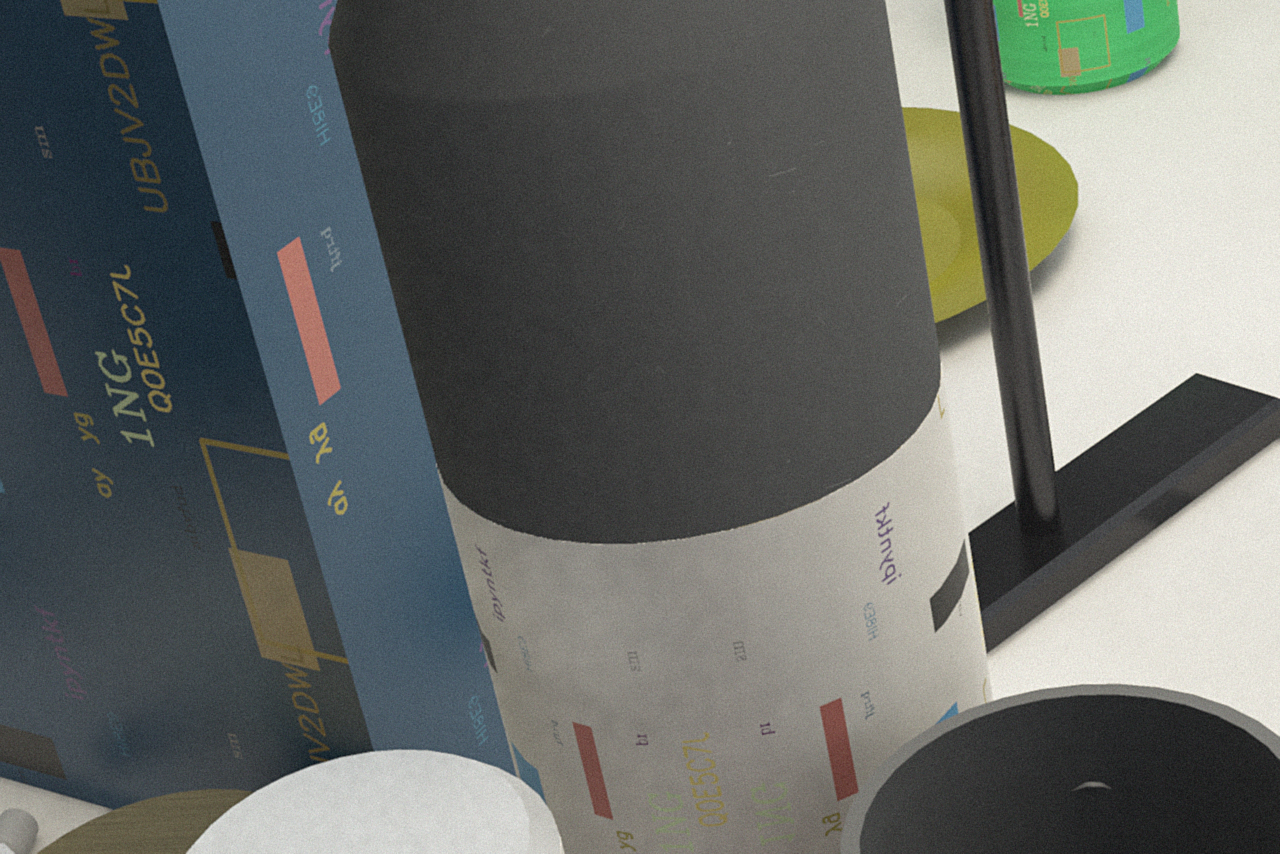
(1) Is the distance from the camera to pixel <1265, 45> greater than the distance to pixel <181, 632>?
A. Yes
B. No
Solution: A
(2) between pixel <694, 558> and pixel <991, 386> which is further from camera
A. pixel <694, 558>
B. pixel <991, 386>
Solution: B
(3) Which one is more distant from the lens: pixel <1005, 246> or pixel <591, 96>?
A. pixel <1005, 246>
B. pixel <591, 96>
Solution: A
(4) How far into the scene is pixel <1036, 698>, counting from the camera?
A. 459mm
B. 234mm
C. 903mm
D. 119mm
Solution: A
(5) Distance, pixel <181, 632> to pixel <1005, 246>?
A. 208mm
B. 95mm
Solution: A
